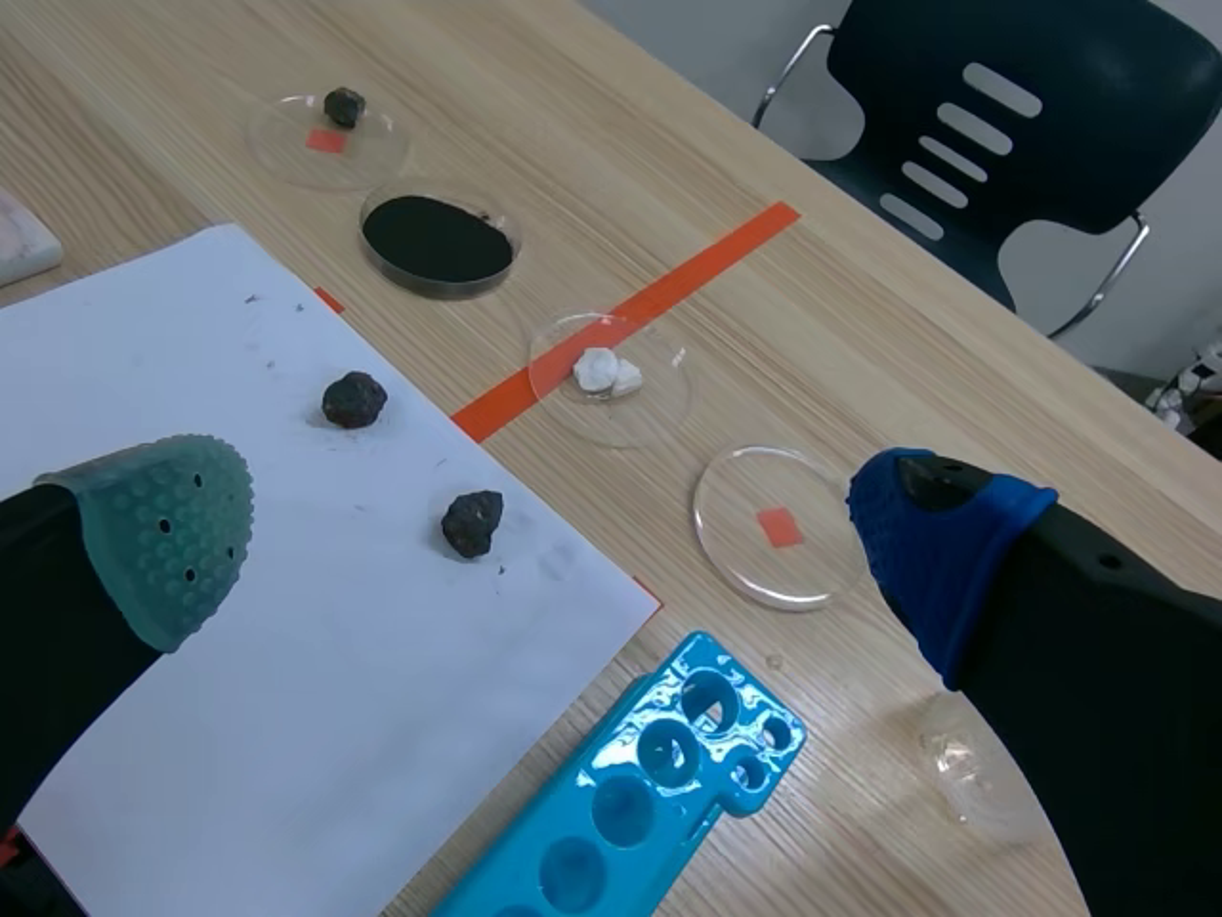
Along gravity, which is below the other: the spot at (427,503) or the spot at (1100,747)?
The spot at (427,503).

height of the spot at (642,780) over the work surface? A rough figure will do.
7 centimeters.

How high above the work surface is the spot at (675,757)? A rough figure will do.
7 centimeters.

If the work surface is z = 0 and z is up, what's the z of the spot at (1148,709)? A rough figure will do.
25 centimeters.

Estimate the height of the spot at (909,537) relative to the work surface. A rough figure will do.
22 centimeters.

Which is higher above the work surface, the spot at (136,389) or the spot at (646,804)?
The spot at (646,804).

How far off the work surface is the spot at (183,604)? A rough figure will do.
20 centimeters.

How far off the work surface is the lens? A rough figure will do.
30 centimeters.

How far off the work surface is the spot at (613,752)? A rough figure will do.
8 centimeters.

